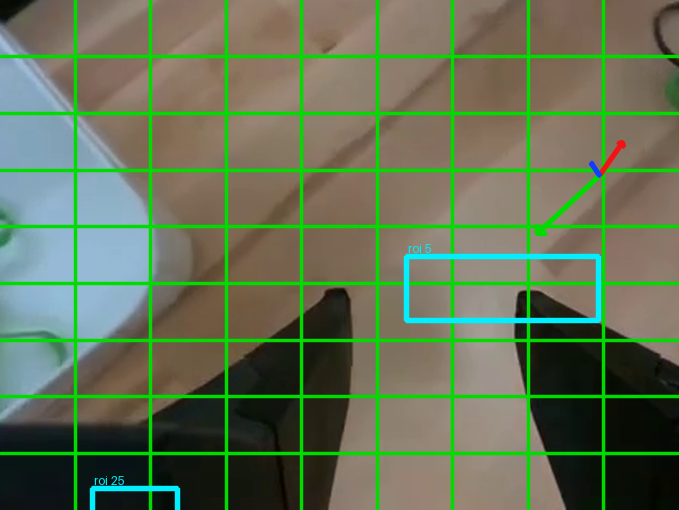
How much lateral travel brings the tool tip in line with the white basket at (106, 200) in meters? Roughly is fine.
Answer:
left: 0.13
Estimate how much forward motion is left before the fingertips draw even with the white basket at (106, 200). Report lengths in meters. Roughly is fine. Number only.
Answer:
0.11
